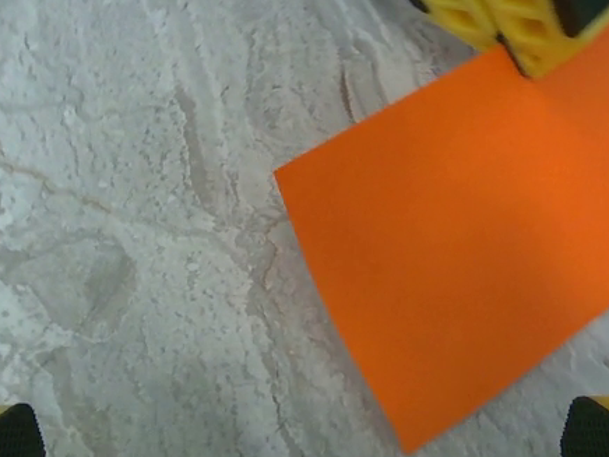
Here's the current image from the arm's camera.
What distance separates the spot at column 471, row 276 from the camera? A rough figure will do. Tell me briefly. -> About 17 cm from the camera.
The spot at column 14, row 133 is how far from the camera? A rough figure will do. Tell me briefly. -> 17 cm, roughly.
Where along the depth axis is the spot at column 0, row 44, counting from the camera? A rough figure will do. Tell me briefly. -> About 18 cm from the camera.
Can you estimate how far the spot at column 291, row 23 is from the spot at column 14, row 133? A rough figure will do. Tell me briefly. -> Approximately 10 cm.
Find the real distance, not the image one, between the spot at column 471, row 276 and the spot at column 450, row 172. A rough figure will do. Tell me briefly. -> About 3 cm apart.
Compare the depth of the spot at column 291, row 23 and the spot at column 284, row 399; which is closer to the camera? Tell me briefly. -> The spot at column 284, row 399 is nearer the lens.
From this vantage point, how far off is the spot at column 415, row 249? A rough figure will do. Tell me briefly. -> Approximately 17 cm.
